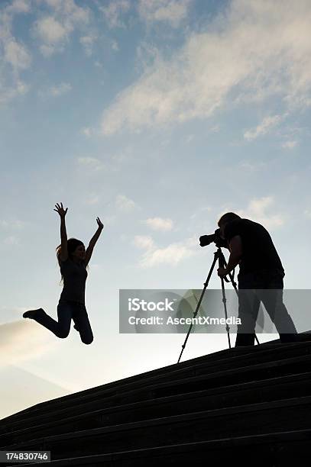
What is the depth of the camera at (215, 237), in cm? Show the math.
Endpoints: (199, 240), (226, 241)
True span ~ 35.9 cm
Span in pixels = sqrt((226 - 199)**2 + (241 - 240)**2) = 27 px
Focal length ~ 500 px
Distance = focal length * true span / span in pixels = 500 * 35.9 / 27 = 664.8 cm
